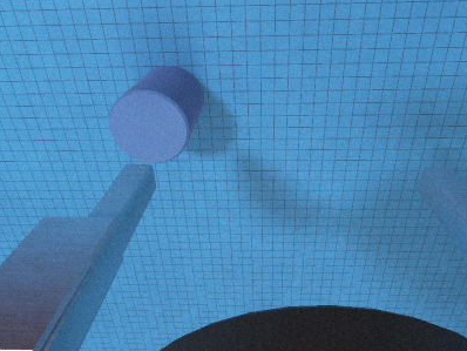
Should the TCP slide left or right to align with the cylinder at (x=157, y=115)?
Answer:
Left.
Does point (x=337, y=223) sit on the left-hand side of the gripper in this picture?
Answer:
No.
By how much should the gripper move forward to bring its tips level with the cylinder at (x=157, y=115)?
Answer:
About 0.035 m.
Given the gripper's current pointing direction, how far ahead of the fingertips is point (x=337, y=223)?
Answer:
About 0.086 m.
